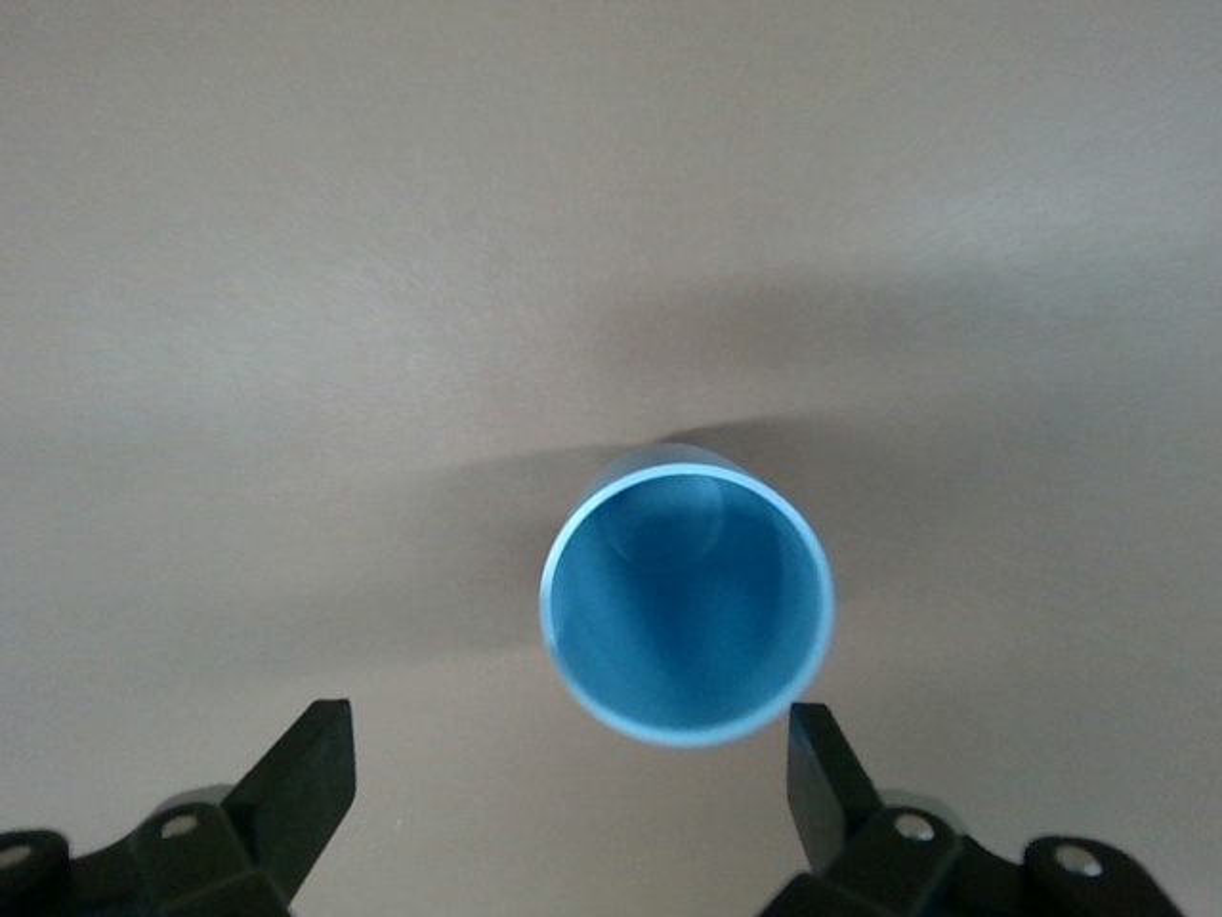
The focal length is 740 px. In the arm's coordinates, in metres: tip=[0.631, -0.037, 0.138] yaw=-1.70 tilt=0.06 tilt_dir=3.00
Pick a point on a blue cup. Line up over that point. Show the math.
Blue cup: pixel (684, 593)
Going straight down, the gripper lands at: (577, 686)
Offset right in the picture: about 0.035 m
Offset up in the picture: about -0.003 m
Picture right, in the arm's axes = (cos(yaw), sin(yaw)) = (cos(-1.70), sin(-1.70)) = (-0.129, -0.992)
Picture up, in the arm's axes = (-sin(yaw), cos(yaw)) = (0.992, -0.129)
Move = offset right * picture right + offset up * picture up = 0.035 * (-0.129, -0.992) + (-0.003) * (0.992, -0.129) = (-0.007, -0.034) m
Goal = tip + move = (0.631, -0.037) + (-0.007, -0.034) = (0.624, -0.071) m
Distance to move = sqrt((-0.007)^2 + (-0.034)^2) = 0.035 m
Lined up already (within 0.02 m)? 0.035 >= 0.02, so no
